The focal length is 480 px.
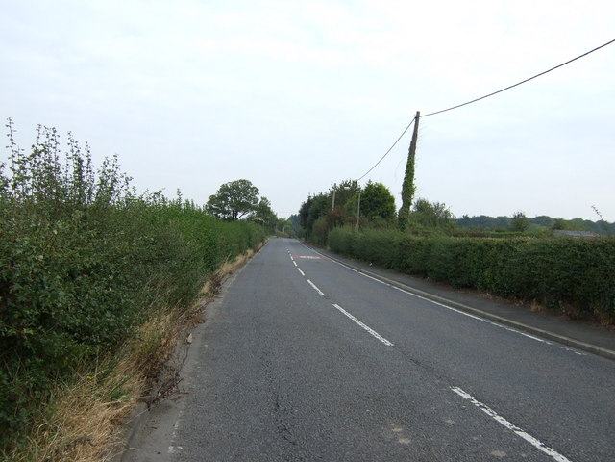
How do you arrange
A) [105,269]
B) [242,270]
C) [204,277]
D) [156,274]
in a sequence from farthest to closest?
[242,270] > [204,277] > [156,274] > [105,269]

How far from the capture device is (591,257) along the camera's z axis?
34.5 feet

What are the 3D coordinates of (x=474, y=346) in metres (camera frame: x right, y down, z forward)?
(2.90, 2.00, 8.40)

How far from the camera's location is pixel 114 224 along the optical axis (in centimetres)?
582

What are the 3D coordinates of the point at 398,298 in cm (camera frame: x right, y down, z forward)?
(288, 215, 1533)

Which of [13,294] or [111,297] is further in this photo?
[111,297]

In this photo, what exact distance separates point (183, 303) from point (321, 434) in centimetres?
587

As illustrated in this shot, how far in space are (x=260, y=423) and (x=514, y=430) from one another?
2.41m

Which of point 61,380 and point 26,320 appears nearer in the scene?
point 26,320

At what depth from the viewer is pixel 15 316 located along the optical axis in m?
2.94

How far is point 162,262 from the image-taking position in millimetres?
8000

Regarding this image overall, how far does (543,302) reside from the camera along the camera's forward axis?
12.7 metres

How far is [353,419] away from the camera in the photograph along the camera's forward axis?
4.77m

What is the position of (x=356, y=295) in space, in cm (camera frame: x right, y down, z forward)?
(162, 209, 1583)

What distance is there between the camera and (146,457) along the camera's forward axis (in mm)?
3924

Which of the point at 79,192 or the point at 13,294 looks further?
the point at 79,192

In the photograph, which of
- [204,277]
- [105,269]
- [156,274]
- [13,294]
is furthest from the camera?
[204,277]

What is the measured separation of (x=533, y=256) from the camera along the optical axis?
12.7m

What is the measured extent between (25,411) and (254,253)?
40.5m

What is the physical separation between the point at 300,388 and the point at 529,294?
9889 mm

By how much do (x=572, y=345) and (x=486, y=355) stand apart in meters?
2.26

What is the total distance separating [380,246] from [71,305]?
27250 millimetres

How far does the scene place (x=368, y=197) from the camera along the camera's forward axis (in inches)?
2431
